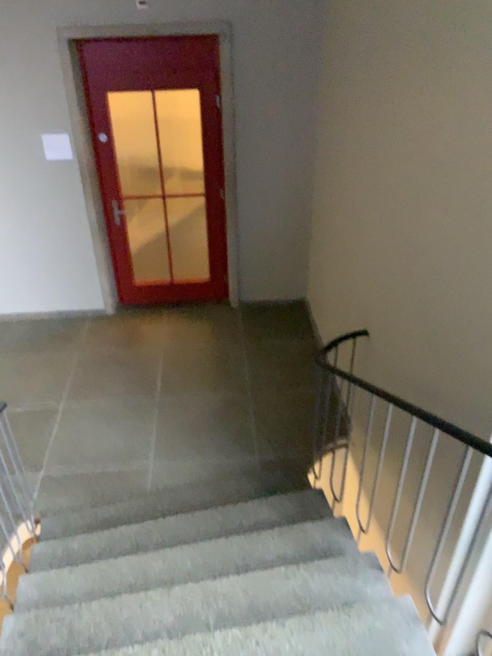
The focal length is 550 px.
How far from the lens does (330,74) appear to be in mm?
3906

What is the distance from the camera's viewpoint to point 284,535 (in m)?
2.78

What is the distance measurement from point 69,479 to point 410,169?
2.82 metres

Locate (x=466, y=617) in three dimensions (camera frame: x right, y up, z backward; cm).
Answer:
(70, -93, -173)

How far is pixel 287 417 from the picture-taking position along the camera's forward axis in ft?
13.5

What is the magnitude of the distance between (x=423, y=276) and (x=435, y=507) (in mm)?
1031

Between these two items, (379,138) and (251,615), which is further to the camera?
(379,138)

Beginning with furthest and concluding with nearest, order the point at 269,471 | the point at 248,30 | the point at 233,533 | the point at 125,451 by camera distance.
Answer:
the point at 248,30 → the point at 125,451 → the point at 269,471 → the point at 233,533

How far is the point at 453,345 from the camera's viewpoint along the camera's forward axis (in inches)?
87.3

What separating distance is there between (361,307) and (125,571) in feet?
6.70

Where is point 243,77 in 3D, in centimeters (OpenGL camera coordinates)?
(-1, 192, -434)

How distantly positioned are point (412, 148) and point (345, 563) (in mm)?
1909

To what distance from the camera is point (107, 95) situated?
14.8ft

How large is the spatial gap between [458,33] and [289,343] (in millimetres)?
3167

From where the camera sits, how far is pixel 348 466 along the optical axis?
3.44 m

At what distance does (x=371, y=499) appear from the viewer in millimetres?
3305

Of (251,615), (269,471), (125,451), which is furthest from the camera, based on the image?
(125,451)

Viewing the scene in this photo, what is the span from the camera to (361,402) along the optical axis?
340 centimetres

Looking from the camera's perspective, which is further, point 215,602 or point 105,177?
point 105,177

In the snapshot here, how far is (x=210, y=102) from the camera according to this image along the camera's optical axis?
4.55m

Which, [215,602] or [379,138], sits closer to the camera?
[215,602]

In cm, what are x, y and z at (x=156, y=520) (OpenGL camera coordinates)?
(-50, -112, -310)

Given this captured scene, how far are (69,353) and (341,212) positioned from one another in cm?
260
